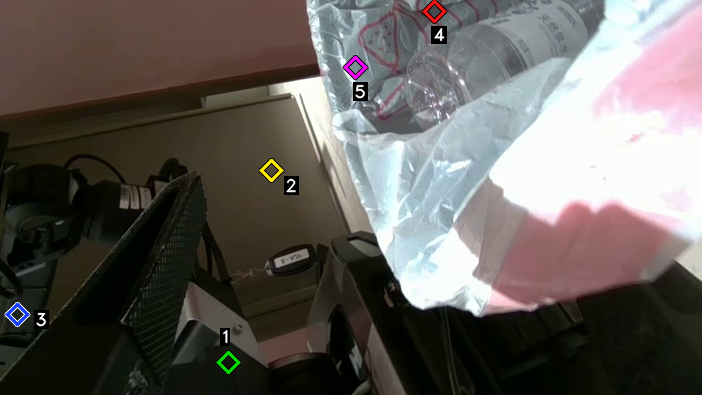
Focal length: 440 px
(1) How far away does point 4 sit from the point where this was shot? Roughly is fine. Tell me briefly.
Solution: Roughly 0.30 m.
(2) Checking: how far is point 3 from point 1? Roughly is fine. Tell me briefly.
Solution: Estimated: 0.34 m.
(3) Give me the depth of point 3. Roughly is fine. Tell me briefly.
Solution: The depth is 0.56 m.
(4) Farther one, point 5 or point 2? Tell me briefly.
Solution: That's point 2.
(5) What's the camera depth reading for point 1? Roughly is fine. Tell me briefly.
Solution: Somewhere near 0.43 m.
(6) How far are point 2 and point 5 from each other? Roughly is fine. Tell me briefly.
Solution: Roughly 1.15 m.
